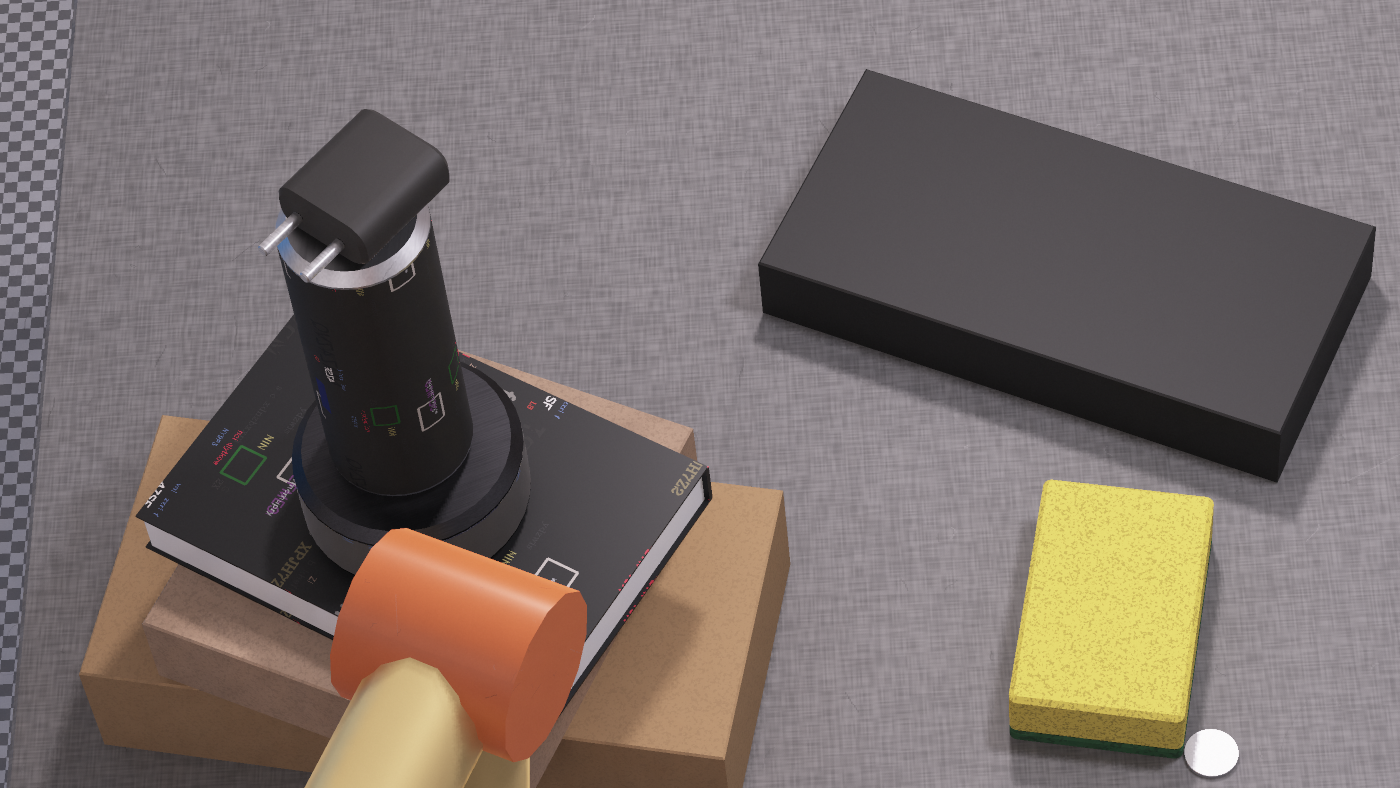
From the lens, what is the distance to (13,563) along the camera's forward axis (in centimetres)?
245.1

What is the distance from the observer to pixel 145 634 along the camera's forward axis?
1.573m

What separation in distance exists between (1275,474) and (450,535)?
0.354m

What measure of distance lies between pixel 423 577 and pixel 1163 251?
0.551 meters

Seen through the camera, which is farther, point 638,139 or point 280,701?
point 638,139

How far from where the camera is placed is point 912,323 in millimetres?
1699

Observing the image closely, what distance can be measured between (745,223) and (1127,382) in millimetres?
194

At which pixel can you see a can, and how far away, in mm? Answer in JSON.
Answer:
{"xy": [382, 360], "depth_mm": 1450}

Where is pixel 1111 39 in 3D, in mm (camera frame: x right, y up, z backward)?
(177, 152, -1813)

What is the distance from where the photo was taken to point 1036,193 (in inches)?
67.87

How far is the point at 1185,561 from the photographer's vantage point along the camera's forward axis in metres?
1.623

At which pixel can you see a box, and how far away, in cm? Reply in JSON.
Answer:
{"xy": [1069, 273], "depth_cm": 169.9}

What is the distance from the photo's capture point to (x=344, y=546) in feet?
5.008

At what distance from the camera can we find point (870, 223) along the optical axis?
1721mm

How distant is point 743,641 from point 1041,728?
12.0cm

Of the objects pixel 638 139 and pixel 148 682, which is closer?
pixel 148 682

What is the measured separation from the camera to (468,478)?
5.002 feet

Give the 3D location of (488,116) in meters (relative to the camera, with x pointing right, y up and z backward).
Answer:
(-0.091, 0.119, -1.813)

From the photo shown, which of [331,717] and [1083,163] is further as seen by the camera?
[1083,163]
